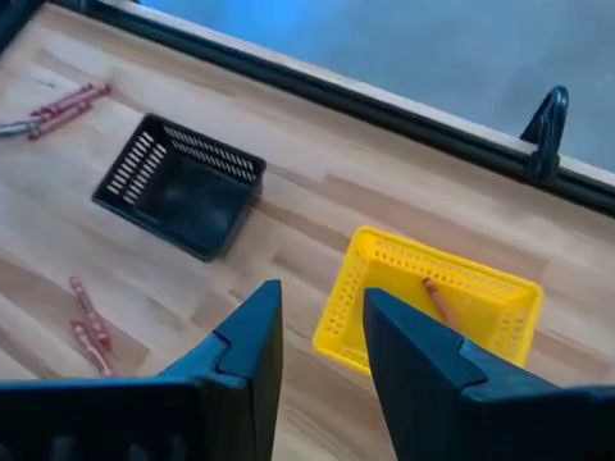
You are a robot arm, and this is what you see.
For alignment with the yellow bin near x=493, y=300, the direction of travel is right.
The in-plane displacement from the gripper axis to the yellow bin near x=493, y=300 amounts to 6 in to the right and 5 in down.
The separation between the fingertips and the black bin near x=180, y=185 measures 15 in.
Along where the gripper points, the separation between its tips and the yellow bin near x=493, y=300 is 9 in.
